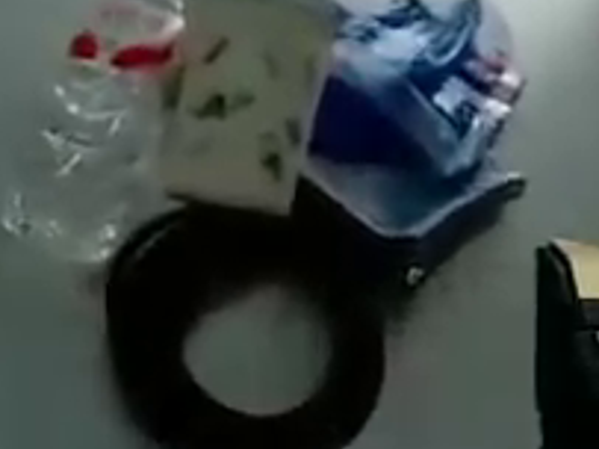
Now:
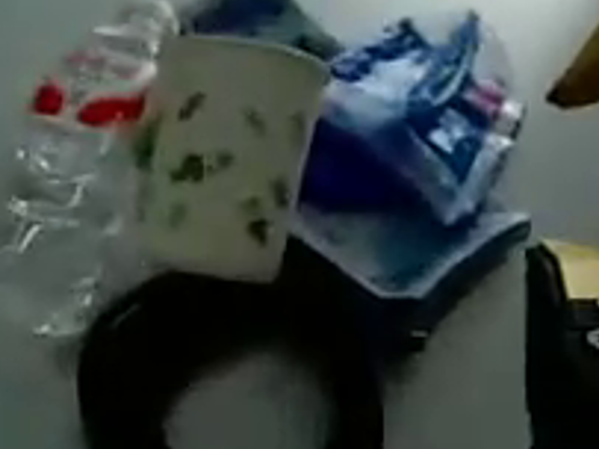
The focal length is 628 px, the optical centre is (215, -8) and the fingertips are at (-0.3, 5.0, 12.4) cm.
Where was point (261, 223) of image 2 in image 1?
[276, 157]
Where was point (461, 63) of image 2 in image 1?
[463, 32]
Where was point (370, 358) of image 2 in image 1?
[372, 296]
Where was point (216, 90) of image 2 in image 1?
[239, 35]
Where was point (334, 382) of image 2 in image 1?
[337, 318]
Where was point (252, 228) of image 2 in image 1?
[268, 162]
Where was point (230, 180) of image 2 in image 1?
[249, 118]
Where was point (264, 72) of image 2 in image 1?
[282, 22]
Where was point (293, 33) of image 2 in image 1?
[306, 1]
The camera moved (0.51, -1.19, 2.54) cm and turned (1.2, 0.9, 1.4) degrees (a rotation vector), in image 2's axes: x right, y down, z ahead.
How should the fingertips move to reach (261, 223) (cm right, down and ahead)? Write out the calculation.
Match in image 1: (276, 157)
Lens distortion: too large to triangulate
Estimated depth: about 20.1 cm
Right of the camera: about 1.5 cm
Down from the camera: about 7.7 cm
From the fingertips = (right, down, depth) - fingertips = (1.5, 7.7, 20.1) - (-0.3, 5.0, 12.4) = (1.8, 2.7, 7.7) cm
Between the fingers? no
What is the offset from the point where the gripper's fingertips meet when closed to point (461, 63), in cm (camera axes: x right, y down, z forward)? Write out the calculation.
Match in image 1: (463, 32)
Lens distortion: too large to triangulate
Estimated depth: about 32.0 cm
Right of the camera: about 13.3 cm
Down from the camera: about 3.8 cm
From the fingertips = (right, down, depth) - fingertips = (13.3, 3.8, 32.0) - (-0.3, 5.0, 12.4) = (13.6, -1.2, 19.6) cm
Between the fingers? no
